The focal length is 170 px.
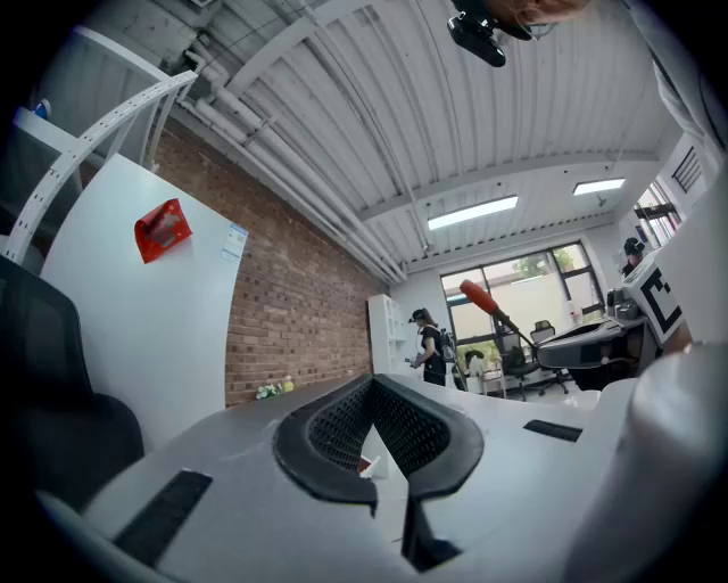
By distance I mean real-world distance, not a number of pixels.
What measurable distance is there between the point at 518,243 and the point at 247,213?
166.52 inches

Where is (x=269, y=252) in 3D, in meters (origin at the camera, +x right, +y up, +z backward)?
(-0.788, 0.306, -1.249)

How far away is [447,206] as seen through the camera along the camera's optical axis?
7.078 feet

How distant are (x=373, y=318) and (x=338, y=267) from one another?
874mm

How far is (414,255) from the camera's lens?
3367mm

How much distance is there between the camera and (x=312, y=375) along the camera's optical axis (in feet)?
4.485

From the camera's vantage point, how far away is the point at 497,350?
2.634m

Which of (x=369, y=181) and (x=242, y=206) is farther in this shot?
(x=369, y=181)

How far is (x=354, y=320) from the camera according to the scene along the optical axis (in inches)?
86.64

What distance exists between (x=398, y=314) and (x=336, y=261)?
1.457 metres

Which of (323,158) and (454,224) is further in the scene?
(454,224)

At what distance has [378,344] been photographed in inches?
90.10

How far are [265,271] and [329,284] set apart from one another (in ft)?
2.563

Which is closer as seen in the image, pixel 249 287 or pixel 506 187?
pixel 249 287

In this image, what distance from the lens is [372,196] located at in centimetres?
199.4

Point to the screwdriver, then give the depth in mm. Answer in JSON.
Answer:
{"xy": [486, 304], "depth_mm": 196}

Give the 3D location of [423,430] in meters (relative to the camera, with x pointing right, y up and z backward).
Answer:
(0.025, -0.063, -0.062)

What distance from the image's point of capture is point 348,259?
2.420 m
